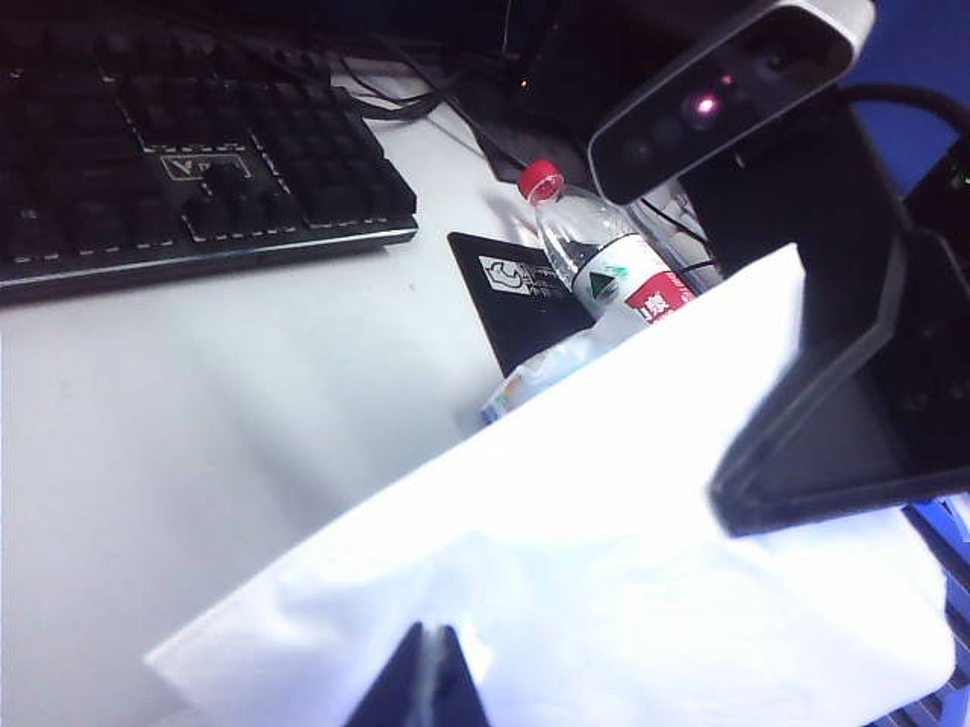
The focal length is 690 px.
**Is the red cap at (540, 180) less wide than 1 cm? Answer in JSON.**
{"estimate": false}

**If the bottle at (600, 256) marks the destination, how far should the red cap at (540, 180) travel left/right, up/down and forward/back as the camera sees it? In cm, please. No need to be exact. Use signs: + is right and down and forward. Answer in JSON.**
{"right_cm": 4, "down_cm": 6, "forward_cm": -3}

